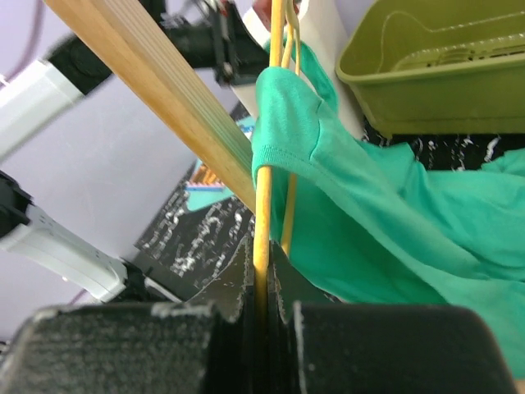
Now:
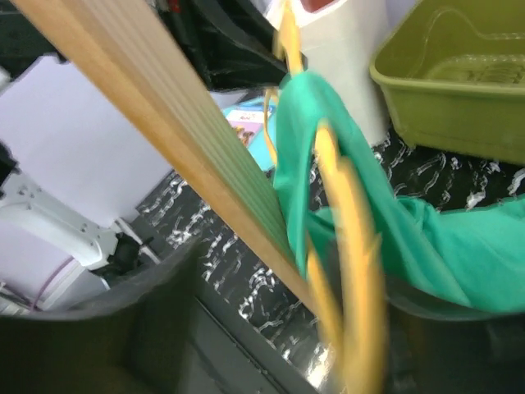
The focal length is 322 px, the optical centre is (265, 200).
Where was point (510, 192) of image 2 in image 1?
[486, 160]
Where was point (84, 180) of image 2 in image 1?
[80, 225]
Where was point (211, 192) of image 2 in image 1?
[221, 165]
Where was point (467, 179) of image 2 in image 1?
[446, 156]
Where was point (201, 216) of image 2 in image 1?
[201, 240]
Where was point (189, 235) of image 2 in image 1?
[193, 260]
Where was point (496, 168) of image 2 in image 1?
[469, 141]
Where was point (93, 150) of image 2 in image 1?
[85, 195]
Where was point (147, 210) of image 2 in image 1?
[146, 245]
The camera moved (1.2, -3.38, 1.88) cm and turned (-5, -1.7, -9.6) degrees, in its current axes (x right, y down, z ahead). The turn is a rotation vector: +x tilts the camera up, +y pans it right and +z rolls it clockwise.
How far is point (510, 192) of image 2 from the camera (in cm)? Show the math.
In image 1: (486, 160)
Lens distortion: small
With the camera's turn undone = (486, 160) rotated by (5, 1.7, 9.6) degrees = (509, 170)
Shift in y = 170 - 192 = -22 px
Pixels from centre = 170 - 200 = -30 px
Depth = (focal length * move down - pixels from centre * move ahead) / shift = (322 * (-3.38) - (-30) * 1.88) / (-22) = (-1088.36 - (-56.4)) / (-22) = -1031.96 / (-22) = 46.9 cm
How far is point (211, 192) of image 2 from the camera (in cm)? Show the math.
In image 1: (221, 165)
Lens distortion: small
With the camera's turn undone = (221, 165) rotated by (5, 1.7, 9.6) degrees = (239, 130)
Shift in y = 130 - 192 = -62 px
Pixels from centre = 130 - 200 = -70 px
Depth = (focal length * move down - pixels from centre * move ahead) / shift = (322 * (-3.38) - (-70) * 1.88) / (-62) = (-1088.36 - (-131.6)) / (-62) = -956.76 / (-62) = 15.4 cm
